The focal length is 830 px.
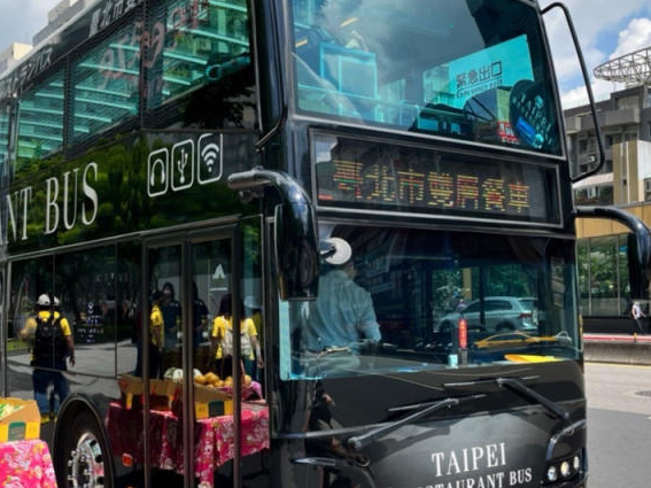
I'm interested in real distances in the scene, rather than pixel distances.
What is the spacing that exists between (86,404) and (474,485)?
324cm

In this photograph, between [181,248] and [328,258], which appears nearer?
[328,258]

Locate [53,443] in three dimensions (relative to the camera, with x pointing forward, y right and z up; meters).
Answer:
(7.02, -2.31, -1.70)

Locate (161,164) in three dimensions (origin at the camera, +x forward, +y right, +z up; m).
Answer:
(5.51, -1.09, 0.52)

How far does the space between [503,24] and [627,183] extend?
242 feet

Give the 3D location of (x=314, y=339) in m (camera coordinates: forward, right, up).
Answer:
(4.32, -0.06, -0.50)

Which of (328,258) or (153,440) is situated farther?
(153,440)

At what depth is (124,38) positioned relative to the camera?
625 cm

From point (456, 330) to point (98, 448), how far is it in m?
3.14

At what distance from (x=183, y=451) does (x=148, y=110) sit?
2301mm

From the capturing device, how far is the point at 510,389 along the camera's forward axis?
4988mm

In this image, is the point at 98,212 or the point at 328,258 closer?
the point at 328,258

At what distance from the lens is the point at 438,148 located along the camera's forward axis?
4.88m

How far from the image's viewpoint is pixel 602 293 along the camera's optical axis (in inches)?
1413

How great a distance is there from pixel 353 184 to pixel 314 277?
2.85 ft

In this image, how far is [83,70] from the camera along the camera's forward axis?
6.82 metres

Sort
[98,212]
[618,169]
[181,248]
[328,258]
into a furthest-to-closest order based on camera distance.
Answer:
[618,169]
[98,212]
[181,248]
[328,258]

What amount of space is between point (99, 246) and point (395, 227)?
2.64m

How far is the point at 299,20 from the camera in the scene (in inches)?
182

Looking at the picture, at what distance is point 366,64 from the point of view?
4808mm

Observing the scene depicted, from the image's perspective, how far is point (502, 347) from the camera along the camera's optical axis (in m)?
5.11

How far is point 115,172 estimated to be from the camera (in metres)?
6.08

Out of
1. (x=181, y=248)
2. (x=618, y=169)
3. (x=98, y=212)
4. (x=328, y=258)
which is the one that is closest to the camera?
(x=328, y=258)
